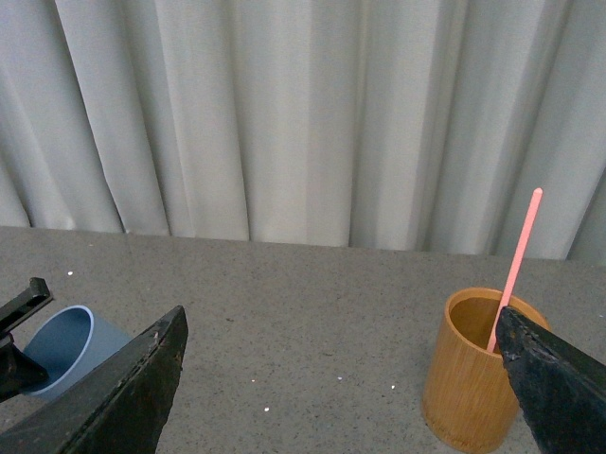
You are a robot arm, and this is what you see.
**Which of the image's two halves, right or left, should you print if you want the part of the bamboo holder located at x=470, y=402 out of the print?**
left

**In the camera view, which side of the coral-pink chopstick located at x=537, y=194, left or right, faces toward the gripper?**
left

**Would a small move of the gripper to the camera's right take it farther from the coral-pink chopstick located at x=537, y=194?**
no

